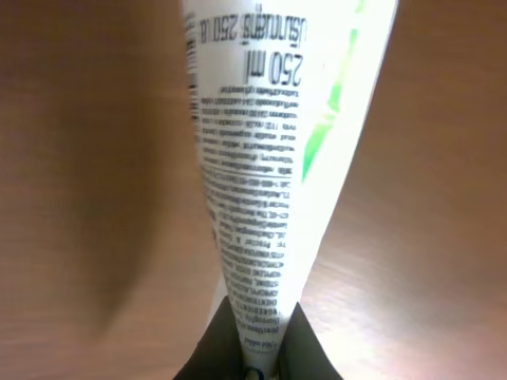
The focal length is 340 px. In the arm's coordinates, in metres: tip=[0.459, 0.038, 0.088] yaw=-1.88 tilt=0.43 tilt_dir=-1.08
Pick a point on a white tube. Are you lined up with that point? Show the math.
White tube: at (251, 94)
Where the gripper would land: (205, 231)
Error right in the picture ≈ -0.008 m (measured in the arm's xy plane; from this camera angle, the point appears right of the landing spot)
Error up in the picture ≈ 0.056 m
Picture right, in the arm's axes = (cos(yaw), sin(yaw)) = (cos(-1.88), sin(-1.88)) = (-0.304, -0.953)
Picture up, in the arm's axes = (-sin(yaw), cos(yaw)) = (0.953, -0.304)
Move = error right · picture right + error up · picture up = -0.008 · (-0.304, -0.953) + 0.056 · (0.953, -0.304) = (0.056, -0.009) m
Goal = tip + move = (0.459, 0.038) + (0.056, -0.009) = (0.515, 0.029) m
Length of the move = √(0.056² + (-0.009)²) = 0.057 m
Lined up (within 0.02 m)? 0.057 ≥ 0.02, so no
